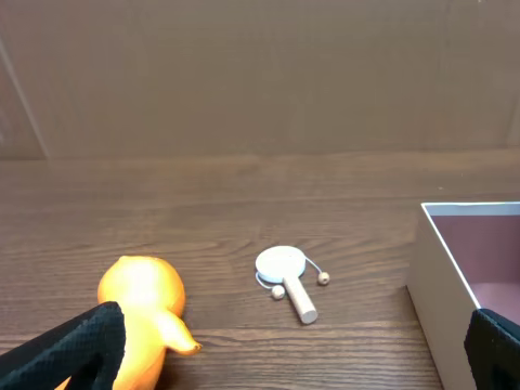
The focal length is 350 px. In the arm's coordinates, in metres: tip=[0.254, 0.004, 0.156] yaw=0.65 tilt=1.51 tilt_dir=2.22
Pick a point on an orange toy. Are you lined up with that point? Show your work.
Orange toy: pixel (141, 283)
Going straight down, the gripper lands: below the image
Offset right in the image ≈ -0.119 m
Offset up in the image ≈ 0.131 m
Image right, in the arm's axes = (cos(yaw), sin(yaw)) = (cos(0.65), sin(0.65)) = (0.796, 0.605)
Image up, in the arm's axes = (-sin(yaw), cos(yaw)) = (-0.605, 0.796)
Move = offset right × image right + offset up × image up = -0.119 × (0.796, 0.605) + 0.131 × (-0.605, 0.796) = (-0.174, 0.032) m
New position = tip + move = (0.254, 0.004) + (-0.174, 0.032) = (0.080, 0.036) m
Distance to move = √((-0.174)² + 0.032²) = 0.177 m
Lined up (within 0.02 m)? 0.177 ≥ 0.02, so no
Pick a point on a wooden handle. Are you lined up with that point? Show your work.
Wooden handle: pixel (300, 298)
Going straight down, the gripper lands: below the image
Offset right in the image ≈ 0.000 m
Offset up in the image ≈ 0.154 m
Image right, in the arm's axes = (cos(yaw), sin(yaw)) = (cos(0.65), sin(0.65)) = (0.796, 0.605)
Image up, in the arm's axes = (-sin(yaw), cos(yaw)) = (-0.605, 0.796)
Move = offset right × image right + offset up × image up = 0.000 × (0.796, 0.605) + 0.154 × (-0.605, 0.796) = (-0.093, 0.123) m
New position = tip + move = (0.254, 0.004) + (-0.093, 0.123) = (0.161, 0.127) m
Distance to move = √((-0.093)² + 0.123²) = 0.154 m
Lined up (within 0.02 m)? 0.154 ≥ 0.02, so no
